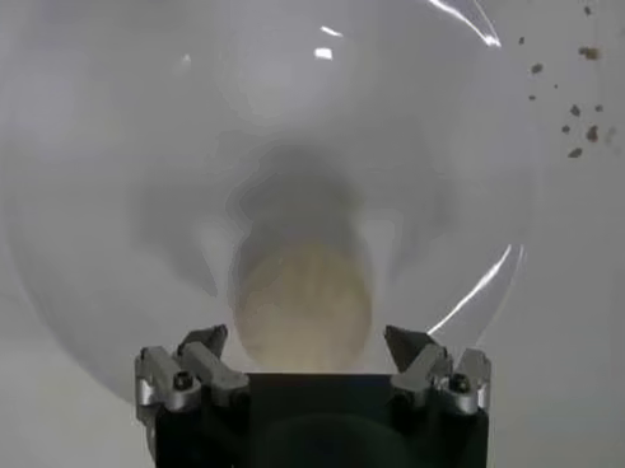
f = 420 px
Is it the case that the spot at x=500, y=192 lies farther from the camera than the spot at x=15, y=190? yes
Is the spot at x=265, y=24 in excess of 5.3 inches from the lens? yes
Need depth of the spot at x=362, y=330 from the camera. 10.7 inches
Given the spot at x=458, y=93 and the spot at x=10, y=190, return the one farther from the camera. the spot at x=458, y=93
Checking: how far is the spot at x=354, y=29 from my camera right now? 10.5 inches
Give the 3D distance separating the spot at x=10, y=190 and the spot at x=362, y=330. 9.1 inches
